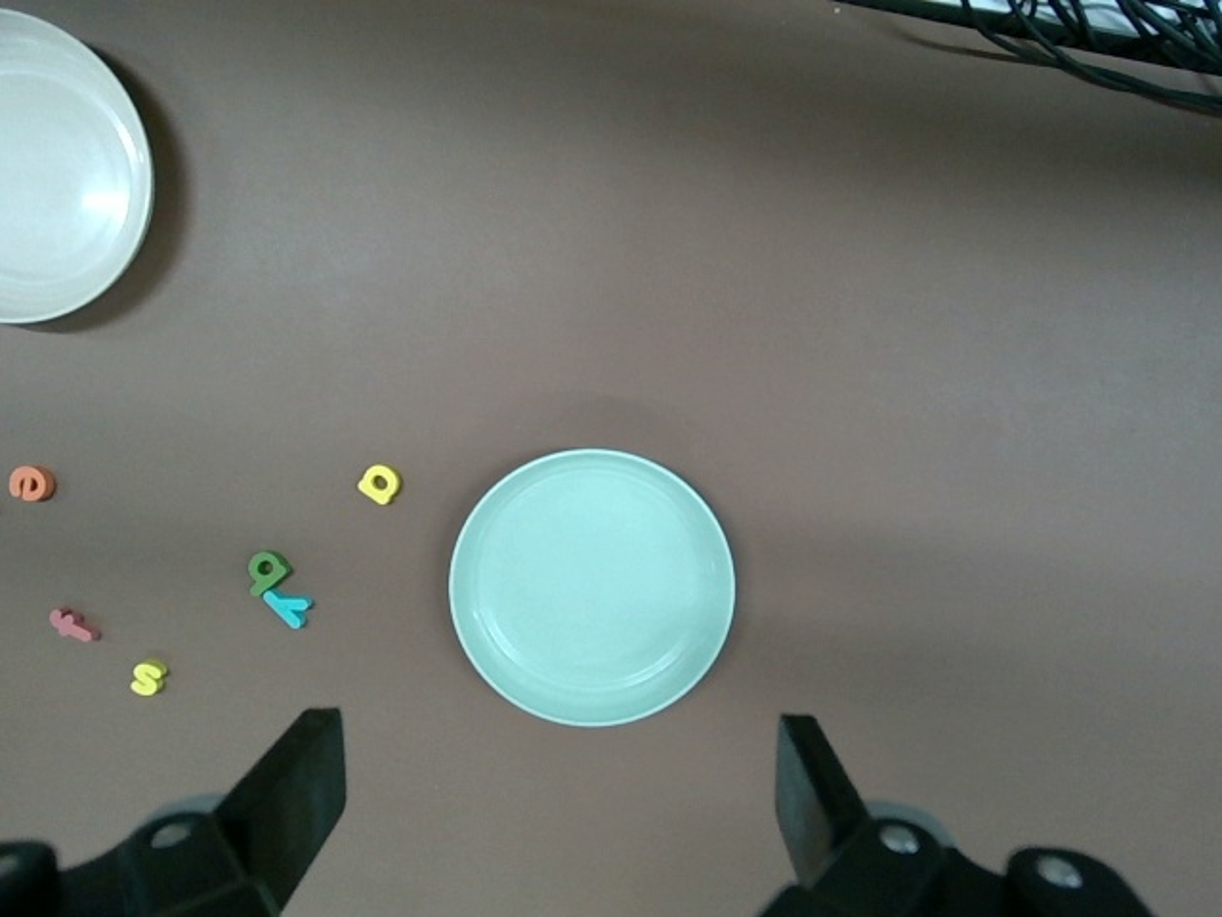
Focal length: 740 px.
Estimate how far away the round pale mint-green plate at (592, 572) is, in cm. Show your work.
Actual span ≈ 20.0 cm
Opposite edges: (451, 587), (734, 587)
Span in the image = 734 - 451 = 283 px
Depth = focal length × actual span / span in the image = 740 × 20.0 / 283 = 52.3 cm
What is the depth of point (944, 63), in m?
0.498
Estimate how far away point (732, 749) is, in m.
0.556
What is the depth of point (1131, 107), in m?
0.501
